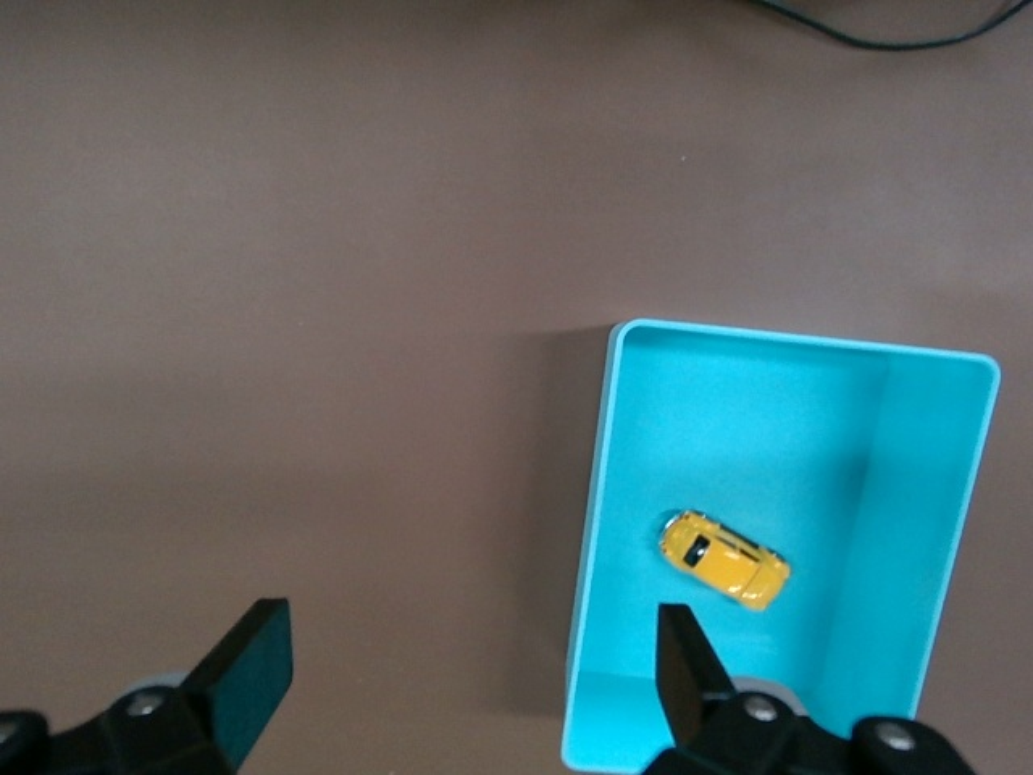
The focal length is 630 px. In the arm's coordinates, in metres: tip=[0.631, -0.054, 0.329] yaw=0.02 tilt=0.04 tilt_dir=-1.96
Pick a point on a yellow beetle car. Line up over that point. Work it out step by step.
Yellow beetle car: pixel (701, 548)
Going straight down, the gripper lands at: (509, 399)
Error right in the picture ≈ 0.149 m
Error up in the picture ≈ -0.114 m
Picture right, in the arm's axes = (cos(yaw), sin(yaw)) = (cos(0.02), sin(0.02)) = (1.000, 0.020)
Picture up, in the arm's axes = (-sin(yaw), cos(yaw)) = (-0.020, 1.000)
Move = error right × picture right + error up × picture up = 0.149 × (1.000, 0.020) + (-0.114) × (-0.020, 1.000) = (0.151, -0.111) m
Goal = tip + move = (0.631, -0.054) + (0.151, -0.111) = (0.782, -0.165) m
Distance to move = √(0.151² + (-0.111)²) = 0.187 m
Lined up before the move (within 0.02 m)? 0.187 ≥ 0.02, so no
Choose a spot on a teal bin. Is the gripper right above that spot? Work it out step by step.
Teal bin: pixel (833, 451)
Going straight down, the gripper lands at: (509, 399)
Error right in the picture ≈ 0.259 m
Error up in the picture ≈ -0.044 m
Picture right, in the arm's axes = (cos(yaw), sin(yaw)) = (cos(0.02), sin(0.02)) = (1.000, 0.020)
Picture up, in the arm's axes = (-sin(yaw), cos(yaw)) = (-0.020, 1.000)
Move = error right × picture right + error up × picture up = 0.259 × (1.000, 0.020) + (-0.044) × (-0.020, 1.000) = (0.260, -0.039) m
Goal = tip + move = (0.631, -0.054) + (0.260, -0.039) = (0.891, -0.093) m
Distance to move = √(0.260² + (-0.039)²) = 0.263 m
Lined up (within 0.02 m)? 0.263 ≥ 0.02, so no
